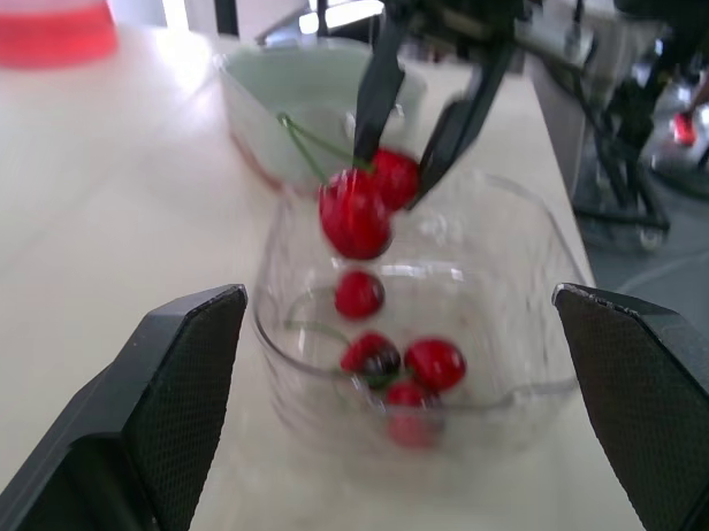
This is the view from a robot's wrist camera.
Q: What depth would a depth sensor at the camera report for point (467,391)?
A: 241 millimetres
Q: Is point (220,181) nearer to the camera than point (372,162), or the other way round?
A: Point (372,162)
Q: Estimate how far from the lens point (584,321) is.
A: 87 millimetres
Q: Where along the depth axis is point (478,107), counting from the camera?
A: 189 millimetres
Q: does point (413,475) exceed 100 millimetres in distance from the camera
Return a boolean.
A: True
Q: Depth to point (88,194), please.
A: 359 millimetres
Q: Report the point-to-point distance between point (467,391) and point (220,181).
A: 261 millimetres
